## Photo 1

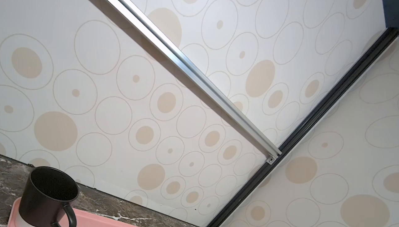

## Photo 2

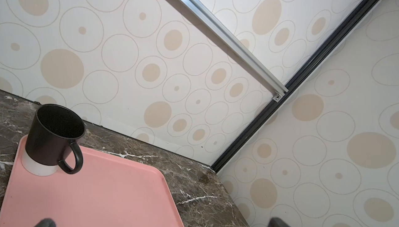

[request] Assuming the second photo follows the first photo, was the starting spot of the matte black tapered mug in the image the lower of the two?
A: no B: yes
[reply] B
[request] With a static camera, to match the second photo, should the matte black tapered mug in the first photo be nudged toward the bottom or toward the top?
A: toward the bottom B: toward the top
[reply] B
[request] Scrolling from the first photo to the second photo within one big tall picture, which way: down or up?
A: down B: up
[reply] A
